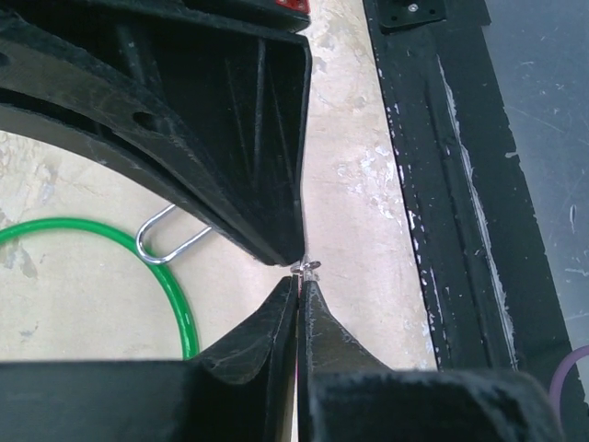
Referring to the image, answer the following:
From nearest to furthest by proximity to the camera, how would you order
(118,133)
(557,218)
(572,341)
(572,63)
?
(118,133) → (572,341) → (557,218) → (572,63)

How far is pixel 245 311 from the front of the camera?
1.185 feet

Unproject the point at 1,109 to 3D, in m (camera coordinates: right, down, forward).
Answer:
(-0.067, -0.026, 0.095)

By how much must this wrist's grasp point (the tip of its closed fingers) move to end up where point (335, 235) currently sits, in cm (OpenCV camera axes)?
(3.7, -1.2, 22.0)

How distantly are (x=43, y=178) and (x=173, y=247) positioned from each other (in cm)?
16.6

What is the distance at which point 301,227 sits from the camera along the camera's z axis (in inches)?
5.83

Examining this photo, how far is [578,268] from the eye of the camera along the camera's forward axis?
0.323 meters

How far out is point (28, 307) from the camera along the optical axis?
392 mm

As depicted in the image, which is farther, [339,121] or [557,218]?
[339,121]

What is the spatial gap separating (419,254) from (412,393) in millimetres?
335

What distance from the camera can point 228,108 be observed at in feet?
0.401

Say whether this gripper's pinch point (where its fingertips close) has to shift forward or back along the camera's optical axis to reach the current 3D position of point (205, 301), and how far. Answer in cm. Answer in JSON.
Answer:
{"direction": "forward", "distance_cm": 22.0}

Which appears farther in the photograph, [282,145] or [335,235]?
[335,235]

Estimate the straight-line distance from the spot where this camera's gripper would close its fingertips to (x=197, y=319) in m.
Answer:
0.244

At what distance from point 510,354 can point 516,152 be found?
0.601 ft

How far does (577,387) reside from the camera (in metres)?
0.300

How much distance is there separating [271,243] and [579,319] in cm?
31.1

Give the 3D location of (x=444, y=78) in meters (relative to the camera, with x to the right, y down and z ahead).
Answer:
(0.150, -0.142, 0.387)

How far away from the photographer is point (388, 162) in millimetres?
379

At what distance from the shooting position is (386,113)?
1.282 ft

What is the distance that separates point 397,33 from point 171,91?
372mm

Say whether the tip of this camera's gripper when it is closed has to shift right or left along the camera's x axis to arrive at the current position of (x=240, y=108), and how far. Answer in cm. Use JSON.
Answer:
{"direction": "left", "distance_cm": 1.9}

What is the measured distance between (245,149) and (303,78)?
32 millimetres

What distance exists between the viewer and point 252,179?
129 mm

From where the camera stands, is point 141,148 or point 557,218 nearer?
point 141,148

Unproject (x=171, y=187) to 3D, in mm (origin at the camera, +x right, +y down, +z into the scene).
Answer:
(-37, -10, 123)

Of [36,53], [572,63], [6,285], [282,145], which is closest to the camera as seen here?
[36,53]
